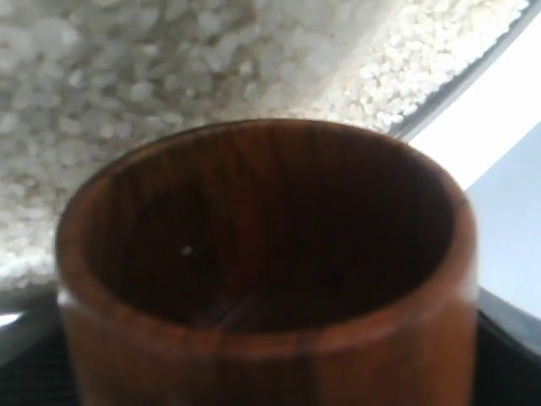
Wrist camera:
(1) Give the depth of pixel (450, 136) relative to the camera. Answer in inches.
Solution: 9.8 in
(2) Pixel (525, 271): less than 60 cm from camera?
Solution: Yes
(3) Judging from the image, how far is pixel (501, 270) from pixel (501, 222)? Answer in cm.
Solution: 5.1 cm
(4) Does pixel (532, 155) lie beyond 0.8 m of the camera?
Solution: No
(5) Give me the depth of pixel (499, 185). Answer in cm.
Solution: 45.0 cm
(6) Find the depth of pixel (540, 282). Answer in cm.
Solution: 42.7 cm
